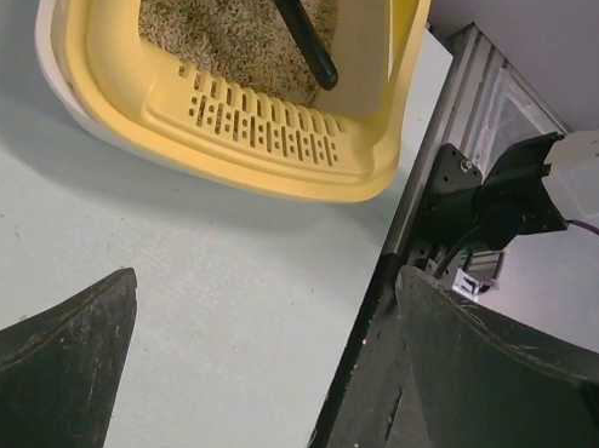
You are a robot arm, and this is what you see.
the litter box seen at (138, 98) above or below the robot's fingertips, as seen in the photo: above
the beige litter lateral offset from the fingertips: left 50 millimeters
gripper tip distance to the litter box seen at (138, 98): 174 millimeters
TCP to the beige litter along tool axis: 308 millimeters
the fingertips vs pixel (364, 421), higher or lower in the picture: higher
